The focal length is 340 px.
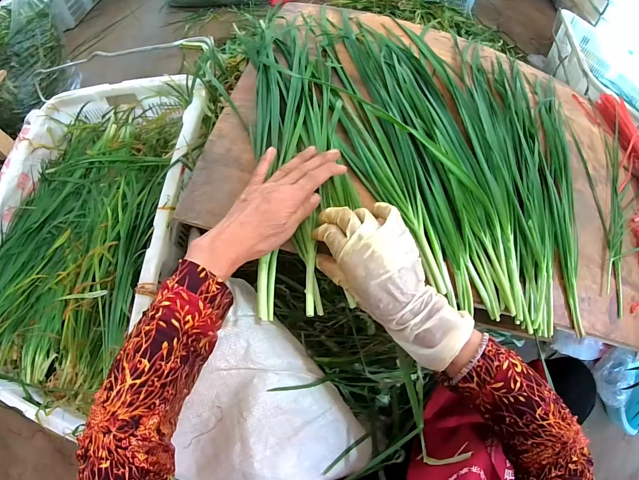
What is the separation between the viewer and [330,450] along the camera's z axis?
321mm

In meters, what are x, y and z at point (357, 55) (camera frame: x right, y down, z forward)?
(0.065, -0.274, 0.458)

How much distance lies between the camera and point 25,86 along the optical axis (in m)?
0.849

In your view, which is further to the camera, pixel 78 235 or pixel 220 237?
pixel 78 235

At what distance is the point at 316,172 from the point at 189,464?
346mm

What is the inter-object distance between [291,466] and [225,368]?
0.127 meters

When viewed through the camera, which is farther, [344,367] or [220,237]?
[344,367]

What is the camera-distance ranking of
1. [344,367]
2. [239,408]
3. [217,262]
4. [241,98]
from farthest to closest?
[344,367] → [241,98] → [239,408] → [217,262]

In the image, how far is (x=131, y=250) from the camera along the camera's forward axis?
0.504 meters

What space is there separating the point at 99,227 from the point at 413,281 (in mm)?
537

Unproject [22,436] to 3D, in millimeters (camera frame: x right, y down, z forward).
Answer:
(-905, 622, 626)

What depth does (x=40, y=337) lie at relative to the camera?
0.458 meters

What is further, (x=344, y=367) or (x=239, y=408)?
(x=344, y=367)

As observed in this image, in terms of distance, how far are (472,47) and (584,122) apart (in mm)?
240

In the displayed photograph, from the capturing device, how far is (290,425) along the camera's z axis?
32.3 cm

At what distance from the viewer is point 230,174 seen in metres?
0.388

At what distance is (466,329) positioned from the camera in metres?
0.281

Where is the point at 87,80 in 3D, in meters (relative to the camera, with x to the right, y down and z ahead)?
(-0.977, -0.712, 1.114)

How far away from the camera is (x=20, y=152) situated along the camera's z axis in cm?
52.9

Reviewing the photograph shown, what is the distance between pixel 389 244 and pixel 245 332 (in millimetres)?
180

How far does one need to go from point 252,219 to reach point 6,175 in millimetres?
643

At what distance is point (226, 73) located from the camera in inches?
21.93

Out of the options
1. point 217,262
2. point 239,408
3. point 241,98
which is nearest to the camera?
point 217,262
